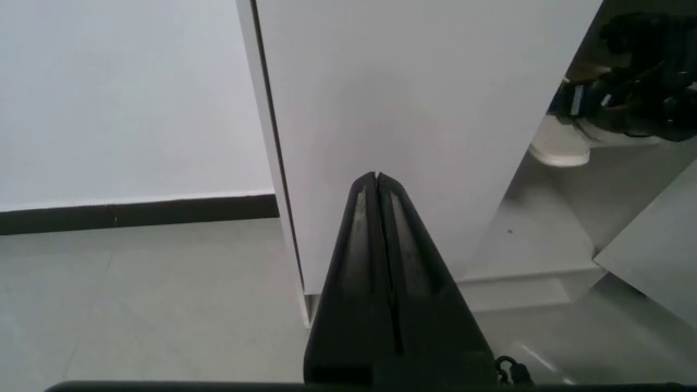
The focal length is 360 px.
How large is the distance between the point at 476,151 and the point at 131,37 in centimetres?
42.0

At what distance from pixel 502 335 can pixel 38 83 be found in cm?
74.5

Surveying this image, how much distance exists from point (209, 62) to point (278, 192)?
0.842 feet

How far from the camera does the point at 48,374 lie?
1.658 feet

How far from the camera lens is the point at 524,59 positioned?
9.28 inches

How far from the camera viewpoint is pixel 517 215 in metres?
0.529

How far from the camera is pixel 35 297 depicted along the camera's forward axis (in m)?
0.569

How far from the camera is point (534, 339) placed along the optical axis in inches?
21.77

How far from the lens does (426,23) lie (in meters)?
0.212

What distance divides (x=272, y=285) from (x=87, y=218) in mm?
347

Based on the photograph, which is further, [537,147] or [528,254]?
[528,254]

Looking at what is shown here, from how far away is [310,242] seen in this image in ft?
1.190

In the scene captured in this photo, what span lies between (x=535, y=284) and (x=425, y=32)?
1.699ft

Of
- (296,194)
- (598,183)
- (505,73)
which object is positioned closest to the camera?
(505,73)

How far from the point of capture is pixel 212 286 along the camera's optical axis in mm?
586

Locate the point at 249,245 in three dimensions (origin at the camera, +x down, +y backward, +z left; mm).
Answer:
(84, -629, 170)

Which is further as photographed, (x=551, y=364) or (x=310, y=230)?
(x=551, y=364)

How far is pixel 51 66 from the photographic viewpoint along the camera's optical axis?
444 millimetres

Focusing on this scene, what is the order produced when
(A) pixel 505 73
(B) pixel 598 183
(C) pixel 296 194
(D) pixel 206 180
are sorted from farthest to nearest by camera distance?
(D) pixel 206 180 > (B) pixel 598 183 > (C) pixel 296 194 > (A) pixel 505 73

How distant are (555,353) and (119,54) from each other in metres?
0.741

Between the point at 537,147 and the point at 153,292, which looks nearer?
the point at 537,147

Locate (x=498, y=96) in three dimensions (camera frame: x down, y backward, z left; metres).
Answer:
(-0.073, -0.255, -0.109)

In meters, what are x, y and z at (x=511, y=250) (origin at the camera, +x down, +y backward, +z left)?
(0.074, -0.497, -0.231)
